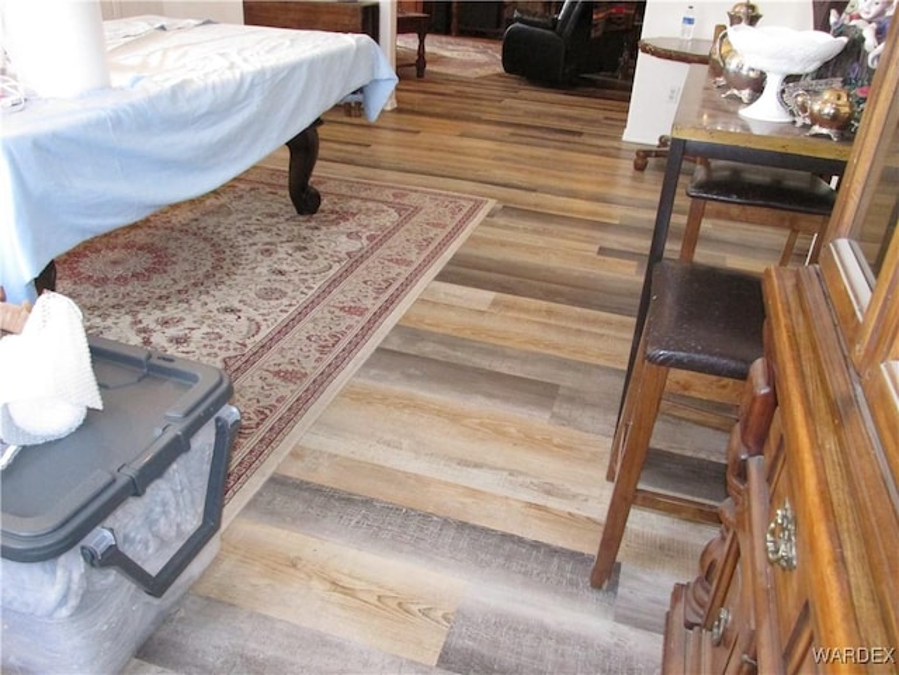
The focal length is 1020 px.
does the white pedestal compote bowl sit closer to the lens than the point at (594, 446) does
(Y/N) Y
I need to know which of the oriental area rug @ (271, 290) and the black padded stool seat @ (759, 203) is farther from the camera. The farther one is the oriental area rug.
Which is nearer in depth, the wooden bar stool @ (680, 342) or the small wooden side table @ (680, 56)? the wooden bar stool
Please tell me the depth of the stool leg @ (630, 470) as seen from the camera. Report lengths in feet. Approximately 7.0 feet.
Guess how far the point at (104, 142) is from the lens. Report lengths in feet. That's 8.2 feet.
